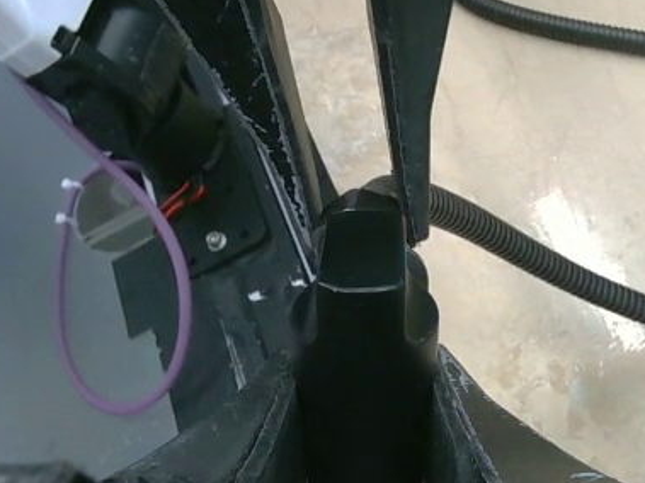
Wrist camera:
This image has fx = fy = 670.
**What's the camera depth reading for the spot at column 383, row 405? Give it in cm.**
10.8

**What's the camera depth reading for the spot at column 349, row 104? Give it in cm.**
48.0

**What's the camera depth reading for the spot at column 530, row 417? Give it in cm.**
34.3

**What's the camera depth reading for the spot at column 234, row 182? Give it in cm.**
47.4

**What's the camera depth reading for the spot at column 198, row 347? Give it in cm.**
43.1

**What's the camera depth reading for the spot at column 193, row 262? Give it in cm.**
46.0

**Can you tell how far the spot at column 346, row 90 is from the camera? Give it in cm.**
48.7

